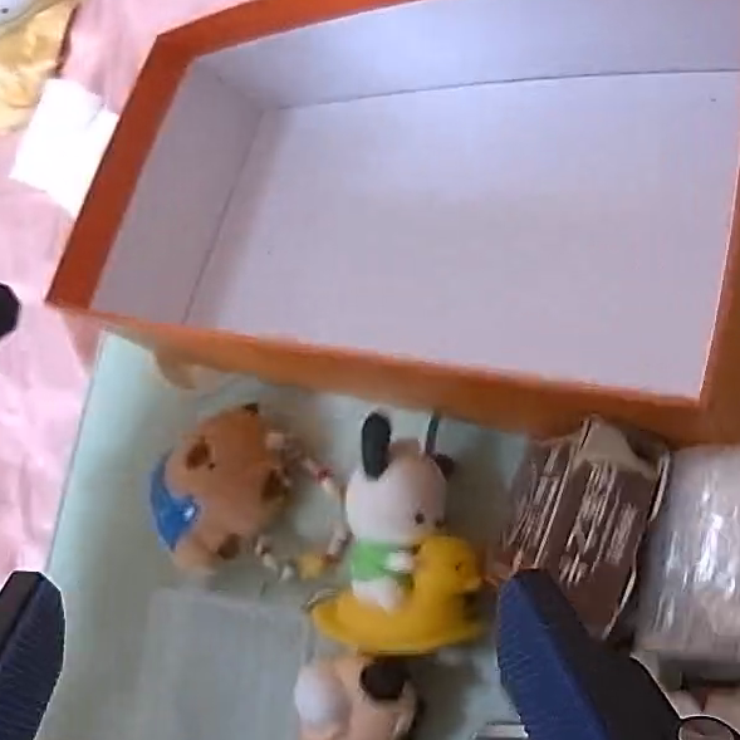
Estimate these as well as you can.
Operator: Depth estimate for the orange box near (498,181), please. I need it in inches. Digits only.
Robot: 10
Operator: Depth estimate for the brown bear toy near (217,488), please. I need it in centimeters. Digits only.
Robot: 25
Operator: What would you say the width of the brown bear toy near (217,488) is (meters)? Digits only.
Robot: 0.05
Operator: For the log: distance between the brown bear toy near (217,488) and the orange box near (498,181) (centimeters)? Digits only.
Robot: 14
